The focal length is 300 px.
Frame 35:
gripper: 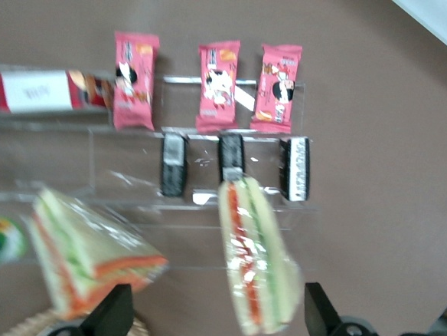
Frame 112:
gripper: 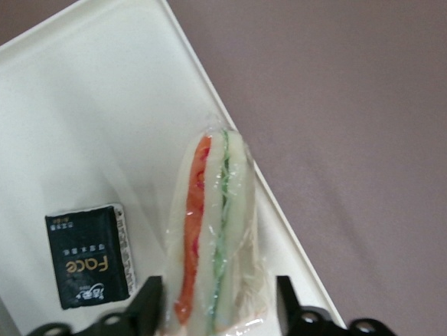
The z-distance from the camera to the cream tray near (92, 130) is 248 mm.
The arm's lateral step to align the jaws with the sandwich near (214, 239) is 5 mm left.
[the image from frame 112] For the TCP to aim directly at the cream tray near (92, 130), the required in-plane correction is 116 mm left and 86 mm up.
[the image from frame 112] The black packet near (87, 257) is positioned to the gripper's left.
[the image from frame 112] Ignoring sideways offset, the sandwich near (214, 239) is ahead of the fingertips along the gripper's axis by 20 mm.
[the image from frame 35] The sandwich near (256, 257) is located 122 mm from the end effector's fingertips.
